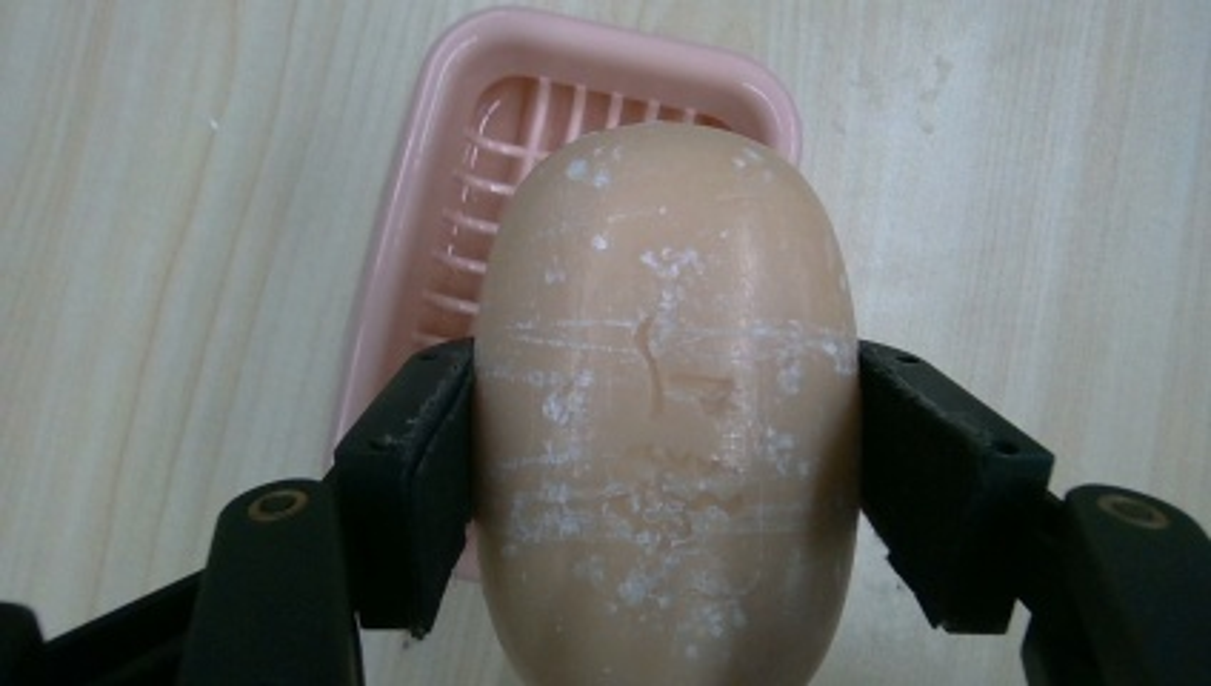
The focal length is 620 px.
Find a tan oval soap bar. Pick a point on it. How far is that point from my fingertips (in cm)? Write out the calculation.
Where the fingertips would meet: at (658, 384), depth ≈ 11.4 cm
Tan oval soap bar: at (666, 347), depth ≈ 7.6 cm
Forward = object depth - fingertip depth = 7.6 - 11.4 = -3.8 cm
Right of the fingertips ≈ -0.2 cm
Down from the fingertips ≈ -0.7 cm
Total distance = √(forward² + right² + down²) = √((-3.8)² + (-0.2)² + (-0.7)²) = 3.9 cm
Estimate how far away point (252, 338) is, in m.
0.162
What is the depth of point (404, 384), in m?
0.080
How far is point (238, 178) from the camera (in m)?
0.164
